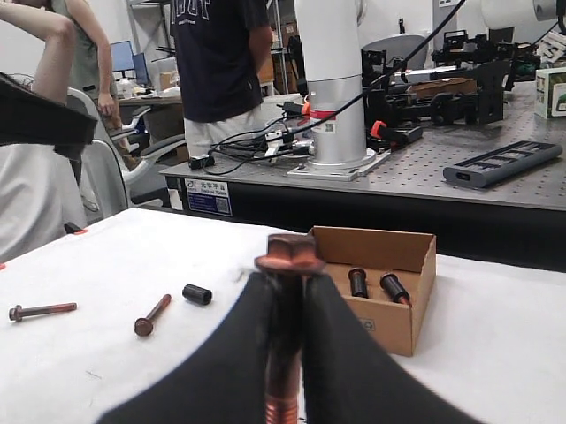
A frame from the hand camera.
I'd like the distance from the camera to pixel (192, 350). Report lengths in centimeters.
approx. 42.5 centimeters
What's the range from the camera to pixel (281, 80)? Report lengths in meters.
approx. 4.536 meters
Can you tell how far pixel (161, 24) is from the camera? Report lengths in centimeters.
approx. 501.4 centimeters
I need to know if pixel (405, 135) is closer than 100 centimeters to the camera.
yep
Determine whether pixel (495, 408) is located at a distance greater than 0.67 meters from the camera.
nope
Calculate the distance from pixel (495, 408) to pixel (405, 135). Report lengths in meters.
approx. 0.597 meters
